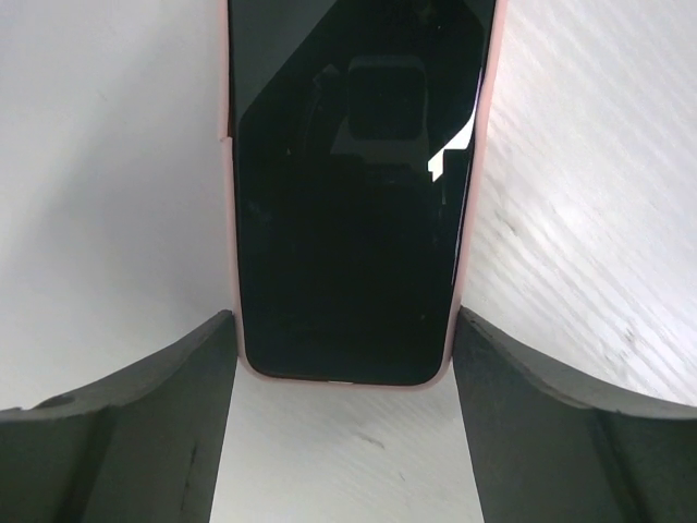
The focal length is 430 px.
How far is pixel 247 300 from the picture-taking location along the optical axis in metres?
0.137

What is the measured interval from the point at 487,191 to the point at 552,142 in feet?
0.079

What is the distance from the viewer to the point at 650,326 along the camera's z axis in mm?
153

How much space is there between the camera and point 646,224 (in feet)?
0.457

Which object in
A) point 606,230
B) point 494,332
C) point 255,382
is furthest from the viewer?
point 255,382

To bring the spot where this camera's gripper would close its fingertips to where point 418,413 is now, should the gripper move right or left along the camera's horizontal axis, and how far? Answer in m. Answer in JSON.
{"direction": "right", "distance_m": 0.029}

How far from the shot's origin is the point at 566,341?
0.509 ft

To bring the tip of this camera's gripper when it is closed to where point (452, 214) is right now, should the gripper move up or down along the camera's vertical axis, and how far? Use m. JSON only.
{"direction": "up", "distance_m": 0.033}

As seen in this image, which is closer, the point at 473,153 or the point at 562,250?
the point at 473,153

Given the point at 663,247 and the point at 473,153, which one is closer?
the point at 473,153

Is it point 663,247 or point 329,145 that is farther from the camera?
point 663,247

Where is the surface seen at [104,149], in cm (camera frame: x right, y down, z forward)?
(-7.8, -3.7, 13.4)

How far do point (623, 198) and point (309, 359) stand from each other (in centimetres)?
11.6

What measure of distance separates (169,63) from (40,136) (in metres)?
0.049

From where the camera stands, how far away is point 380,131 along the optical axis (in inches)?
4.64

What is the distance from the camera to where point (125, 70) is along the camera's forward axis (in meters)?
0.126

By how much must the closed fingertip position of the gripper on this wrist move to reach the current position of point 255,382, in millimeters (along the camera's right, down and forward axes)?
(-35, 27, 14)

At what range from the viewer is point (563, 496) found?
0.071 m

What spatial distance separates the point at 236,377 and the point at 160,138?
0.089 meters

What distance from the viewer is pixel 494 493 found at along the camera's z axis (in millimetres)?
103

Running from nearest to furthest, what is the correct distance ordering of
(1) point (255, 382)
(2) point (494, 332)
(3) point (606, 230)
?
(2) point (494, 332), (3) point (606, 230), (1) point (255, 382)

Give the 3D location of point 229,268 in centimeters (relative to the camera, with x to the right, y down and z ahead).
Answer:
(-4.2, 0.0, 14.7)

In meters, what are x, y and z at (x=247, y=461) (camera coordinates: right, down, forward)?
(-0.043, 0.081, 0.177)

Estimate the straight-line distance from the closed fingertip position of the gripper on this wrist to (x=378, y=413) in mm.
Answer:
46

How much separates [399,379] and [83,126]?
0.131 m

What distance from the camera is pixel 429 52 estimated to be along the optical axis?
0.111m

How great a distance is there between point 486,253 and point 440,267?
0.022m
